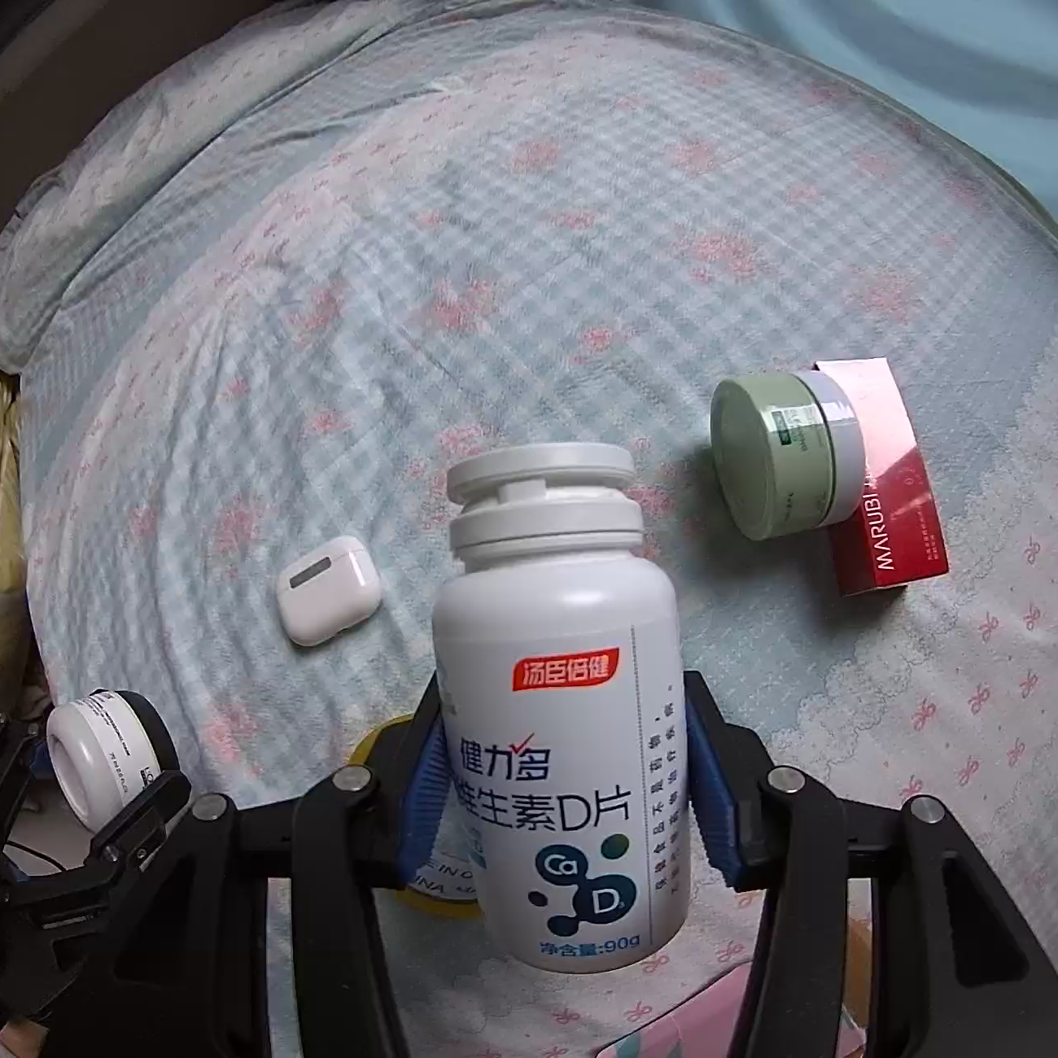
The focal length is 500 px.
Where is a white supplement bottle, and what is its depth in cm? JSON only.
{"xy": [557, 648], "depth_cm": 7.9}
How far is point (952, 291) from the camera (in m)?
0.221
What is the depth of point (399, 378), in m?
0.257
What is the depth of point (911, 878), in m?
0.049
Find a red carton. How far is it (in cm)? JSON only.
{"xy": [891, 541], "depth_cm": 17.3}
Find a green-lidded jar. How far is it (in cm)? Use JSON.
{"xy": [788, 439], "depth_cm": 16.3}
